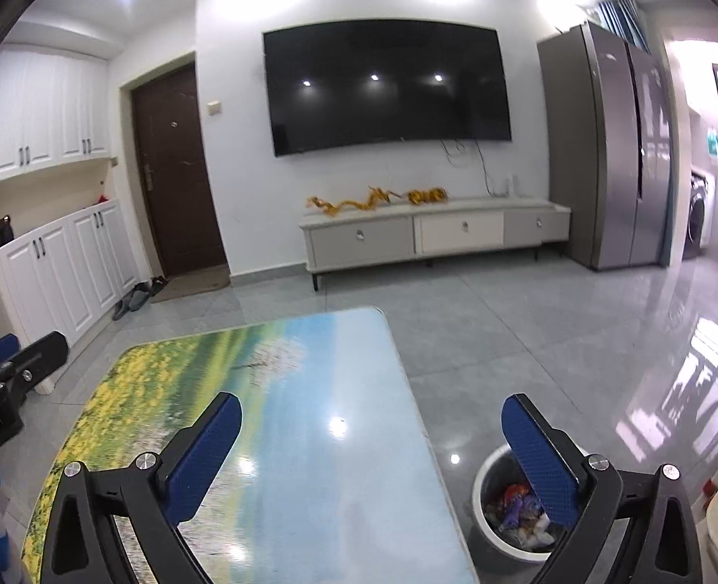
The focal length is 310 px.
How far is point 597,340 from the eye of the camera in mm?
1020

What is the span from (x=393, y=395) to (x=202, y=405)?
26.7 cm

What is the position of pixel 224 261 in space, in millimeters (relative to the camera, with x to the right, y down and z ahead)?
(-1236, -289, 2609)

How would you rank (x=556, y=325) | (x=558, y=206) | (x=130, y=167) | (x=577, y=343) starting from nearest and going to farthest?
(x=577, y=343) < (x=556, y=325) < (x=558, y=206) < (x=130, y=167)

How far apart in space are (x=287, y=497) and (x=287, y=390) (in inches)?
6.34

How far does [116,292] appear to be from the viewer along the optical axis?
201.2 centimetres

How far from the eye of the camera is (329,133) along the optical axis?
1.664 m

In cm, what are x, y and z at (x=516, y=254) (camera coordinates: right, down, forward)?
(114.5, -28.9, 201.4)

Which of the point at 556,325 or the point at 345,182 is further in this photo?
the point at 345,182

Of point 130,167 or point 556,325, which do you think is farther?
point 130,167

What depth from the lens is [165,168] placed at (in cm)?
221.7

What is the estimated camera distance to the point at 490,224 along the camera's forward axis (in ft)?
5.729

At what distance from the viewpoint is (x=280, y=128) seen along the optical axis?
5.297 feet

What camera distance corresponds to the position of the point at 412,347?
47.45 inches

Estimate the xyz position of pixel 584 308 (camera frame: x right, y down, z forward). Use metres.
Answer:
(1.160, 0.070, 1.260)

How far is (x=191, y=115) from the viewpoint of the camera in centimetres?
204.8

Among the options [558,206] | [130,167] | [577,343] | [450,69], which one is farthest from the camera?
[130,167]

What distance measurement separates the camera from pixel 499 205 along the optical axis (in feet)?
5.652

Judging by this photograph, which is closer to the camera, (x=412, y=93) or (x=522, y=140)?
(x=412, y=93)

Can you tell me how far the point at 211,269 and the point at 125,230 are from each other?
982 millimetres

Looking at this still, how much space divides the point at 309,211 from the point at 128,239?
1.856 metres

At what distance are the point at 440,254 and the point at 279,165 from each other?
1149 millimetres

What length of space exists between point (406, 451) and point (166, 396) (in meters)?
0.369
